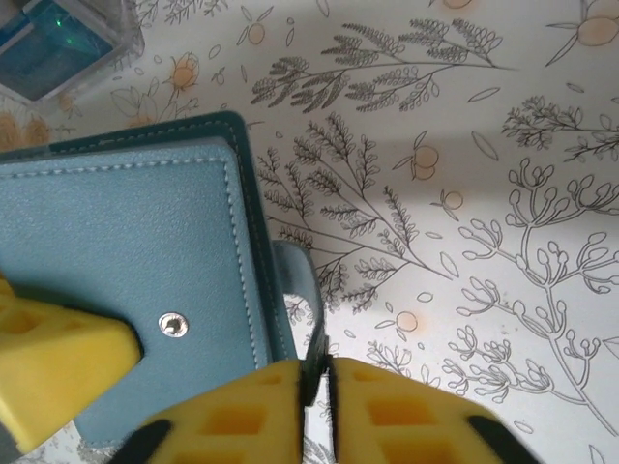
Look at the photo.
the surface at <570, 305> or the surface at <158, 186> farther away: surface at <570, 305>
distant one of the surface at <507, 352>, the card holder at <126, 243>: surface at <507, 352>
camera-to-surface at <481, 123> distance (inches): 6
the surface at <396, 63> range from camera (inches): 6
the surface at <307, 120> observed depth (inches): 7
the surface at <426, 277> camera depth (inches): 6
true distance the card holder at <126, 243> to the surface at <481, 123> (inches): 5
